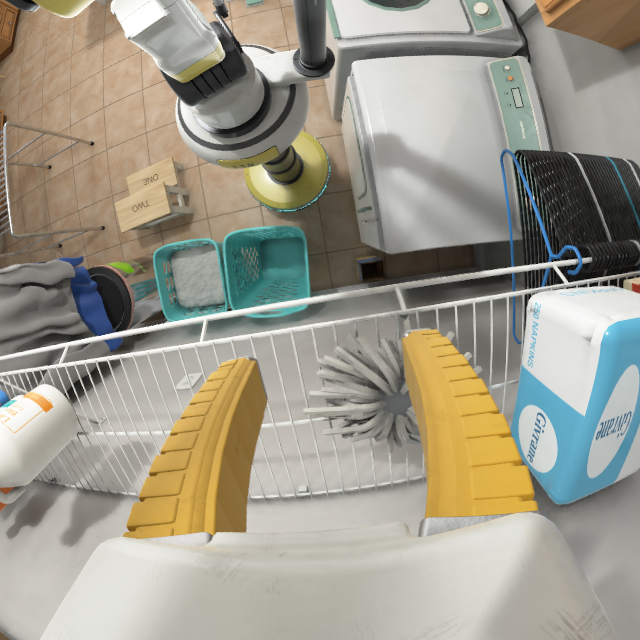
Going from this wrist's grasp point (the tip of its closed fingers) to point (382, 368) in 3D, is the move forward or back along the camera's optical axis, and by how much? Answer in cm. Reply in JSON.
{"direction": "forward", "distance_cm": 18.0}

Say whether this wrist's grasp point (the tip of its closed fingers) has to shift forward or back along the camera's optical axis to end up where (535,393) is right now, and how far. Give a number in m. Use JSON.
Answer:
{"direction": "forward", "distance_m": 0.179}

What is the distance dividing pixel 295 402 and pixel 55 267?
3.598ft

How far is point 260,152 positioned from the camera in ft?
2.209

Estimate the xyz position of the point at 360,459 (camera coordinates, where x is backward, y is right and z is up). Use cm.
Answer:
(-54.4, 7.2, -24.7)

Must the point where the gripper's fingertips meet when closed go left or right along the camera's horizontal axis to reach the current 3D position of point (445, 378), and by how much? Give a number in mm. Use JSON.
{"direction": "right", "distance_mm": 37}

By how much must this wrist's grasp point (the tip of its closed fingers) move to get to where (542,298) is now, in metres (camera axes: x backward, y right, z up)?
(-0.169, 0.264, 0.053)

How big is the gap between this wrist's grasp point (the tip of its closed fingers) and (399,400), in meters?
0.220

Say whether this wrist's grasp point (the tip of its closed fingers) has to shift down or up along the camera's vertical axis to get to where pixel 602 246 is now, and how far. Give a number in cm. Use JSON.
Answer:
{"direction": "up", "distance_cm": 14.7}

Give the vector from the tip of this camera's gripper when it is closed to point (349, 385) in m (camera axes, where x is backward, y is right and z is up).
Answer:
(-0.197, 0.027, -0.047)

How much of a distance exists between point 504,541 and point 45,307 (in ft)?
4.568

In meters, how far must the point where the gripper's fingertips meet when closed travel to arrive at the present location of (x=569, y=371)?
0.284

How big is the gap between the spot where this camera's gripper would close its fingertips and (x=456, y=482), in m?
0.108

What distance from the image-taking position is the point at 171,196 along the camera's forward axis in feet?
6.137

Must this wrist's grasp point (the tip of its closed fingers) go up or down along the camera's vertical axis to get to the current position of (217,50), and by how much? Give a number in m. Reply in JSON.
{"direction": "up", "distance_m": 0.390}

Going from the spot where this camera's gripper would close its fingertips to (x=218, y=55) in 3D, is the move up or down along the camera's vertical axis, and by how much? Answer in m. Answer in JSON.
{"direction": "up", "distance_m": 0.395}

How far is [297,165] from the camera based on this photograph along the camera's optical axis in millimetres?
1445

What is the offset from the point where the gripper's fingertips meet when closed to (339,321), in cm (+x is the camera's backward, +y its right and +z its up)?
(-22.2, 1.7, 2.5)

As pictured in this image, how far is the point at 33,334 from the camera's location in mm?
828

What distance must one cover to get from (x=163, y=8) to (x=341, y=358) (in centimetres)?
42.4
